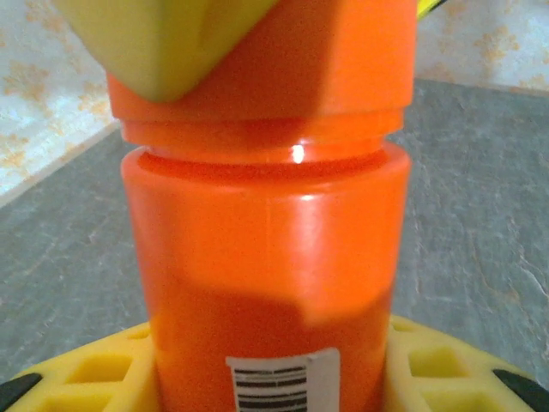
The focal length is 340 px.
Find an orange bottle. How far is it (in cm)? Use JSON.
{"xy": [266, 180], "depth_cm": 4.6}
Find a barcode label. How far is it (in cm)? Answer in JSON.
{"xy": [296, 384], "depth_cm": 5.6}
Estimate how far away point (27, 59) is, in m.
0.430
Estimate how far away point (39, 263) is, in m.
0.346
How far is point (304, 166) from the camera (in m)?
0.048
